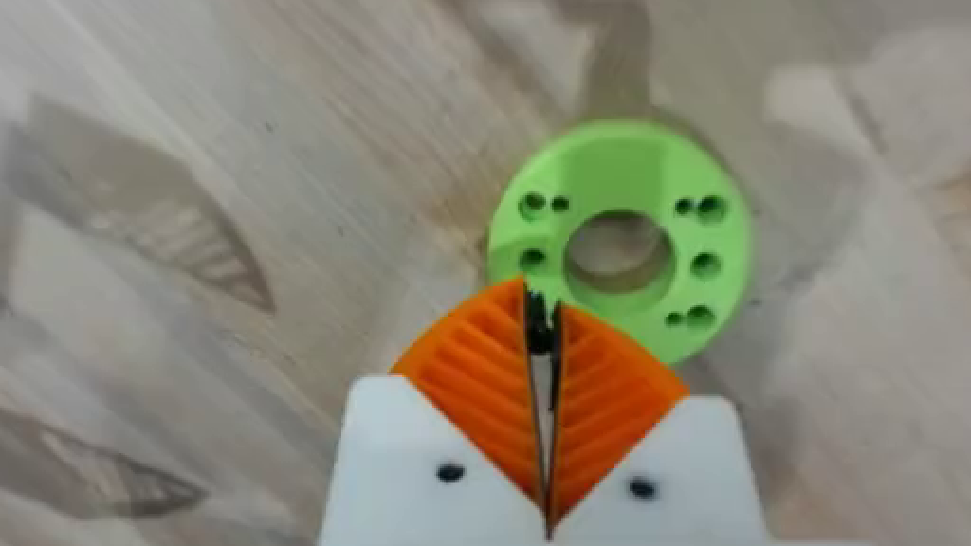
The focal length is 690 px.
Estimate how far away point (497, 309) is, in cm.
18.2
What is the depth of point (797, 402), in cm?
27.1
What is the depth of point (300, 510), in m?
0.304
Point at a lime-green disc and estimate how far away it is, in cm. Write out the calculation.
Position in the image: (621, 167)
Endpoints: (517, 175), (746, 283)
Span in the image = sqrt((746 - 517)^2 + (283 - 175)^2) = 253 px
Real span ≈ 8.5 cm
Distance = focal length * real span / span in the image = 690 * 8.5 / 253 = 23.2 cm
